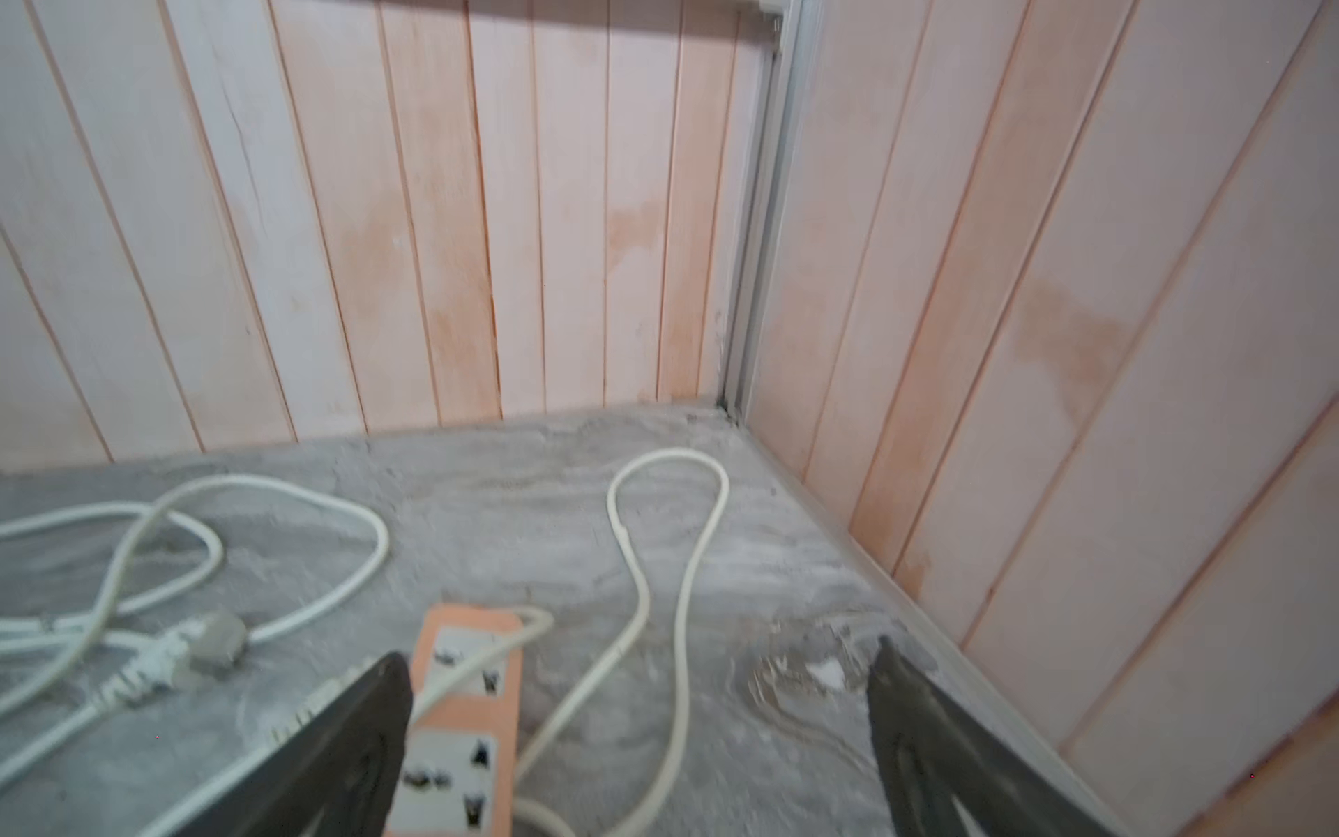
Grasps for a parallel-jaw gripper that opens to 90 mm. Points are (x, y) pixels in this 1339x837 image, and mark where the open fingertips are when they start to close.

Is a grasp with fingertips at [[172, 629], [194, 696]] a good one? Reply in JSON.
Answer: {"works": true}

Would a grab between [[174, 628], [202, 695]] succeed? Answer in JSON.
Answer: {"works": true}

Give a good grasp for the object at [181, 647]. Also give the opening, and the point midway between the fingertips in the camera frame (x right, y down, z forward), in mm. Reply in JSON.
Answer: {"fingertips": [[166, 620], [180, 722]], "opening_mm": 76, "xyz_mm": [-254, 128, 252]}

